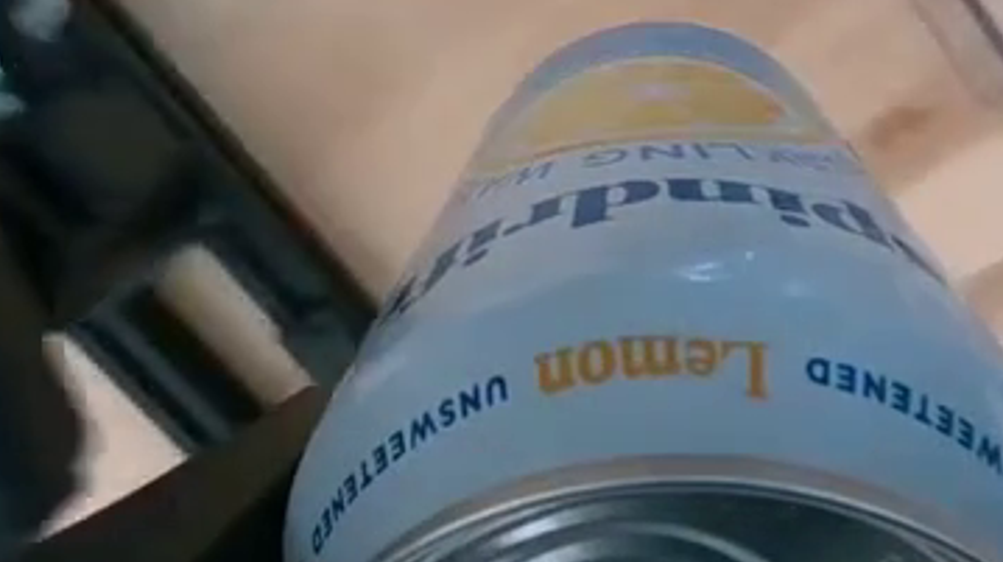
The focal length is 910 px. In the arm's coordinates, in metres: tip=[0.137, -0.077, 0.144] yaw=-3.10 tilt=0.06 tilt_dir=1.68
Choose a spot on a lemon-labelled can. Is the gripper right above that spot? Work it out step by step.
Lemon-labelled can: at (691, 493)
Where the gripper would land: (598, 91)
Error right in the image ≈ -0.002 m
Error up in the image ≈ 0.026 m, ignoring height (the point only appears below the landing spot because of the viewpoint)
Image right, in the arm's axes = (cos(yaw), sin(yaw)) = (cos(-3.10), sin(-3.10)) = (-0.999, -0.042)
Image up, in the arm's axes = (-sin(yaw), cos(yaw)) = (0.042, -0.999)
Move = error right × image right + error up × image up = -0.002 × (-0.999, -0.042) + 0.026 × (0.042, -0.999) = (0.003, -0.026) m
New position = tip + move = (0.137, -0.077) + (0.003, -0.026) = (0.140, -0.103) m
Distance to move = √(0.003² + (-0.026)²) = 0.026 m
Lined up (within 0.02 m)? 0.026 ≥ 0.02, so no
